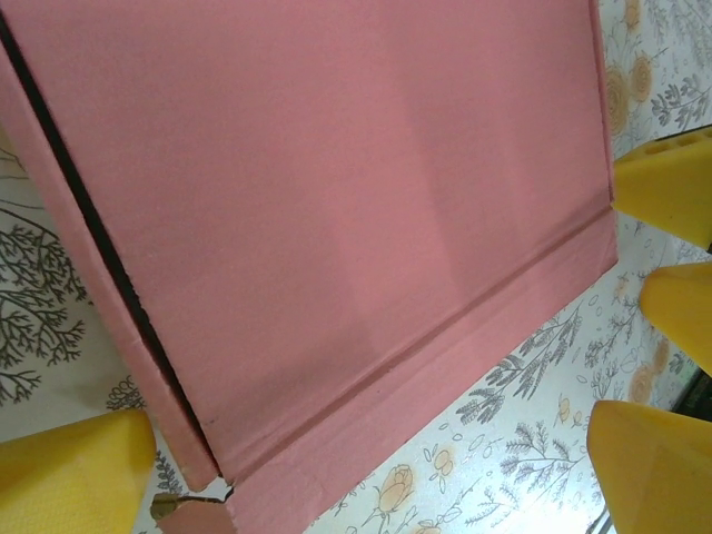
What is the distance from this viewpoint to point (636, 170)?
7.75 inches

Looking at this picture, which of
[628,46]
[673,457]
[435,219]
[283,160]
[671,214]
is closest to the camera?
[673,457]

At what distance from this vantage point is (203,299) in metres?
0.089

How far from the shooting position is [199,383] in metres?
0.092

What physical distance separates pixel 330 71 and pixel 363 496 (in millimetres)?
144

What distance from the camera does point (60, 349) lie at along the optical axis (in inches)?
3.93

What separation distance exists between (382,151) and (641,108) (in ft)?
0.788

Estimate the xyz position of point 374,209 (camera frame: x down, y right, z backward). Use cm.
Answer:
(-1.5, 0.4, -11.4)

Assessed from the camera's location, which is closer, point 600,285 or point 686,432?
point 686,432

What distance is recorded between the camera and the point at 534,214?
158 millimetres

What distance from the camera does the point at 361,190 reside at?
111mm

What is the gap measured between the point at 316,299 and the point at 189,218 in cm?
3.5

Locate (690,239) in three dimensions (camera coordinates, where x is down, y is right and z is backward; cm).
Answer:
(-1.3, 15.9, -20.6)

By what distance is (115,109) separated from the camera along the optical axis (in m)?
0.077

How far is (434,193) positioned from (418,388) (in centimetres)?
5.8

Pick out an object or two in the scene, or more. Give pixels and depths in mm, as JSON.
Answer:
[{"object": "box", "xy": [334, 189], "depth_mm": 106}]

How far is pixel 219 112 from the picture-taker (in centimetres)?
8.8

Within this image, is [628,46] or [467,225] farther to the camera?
[628,46]
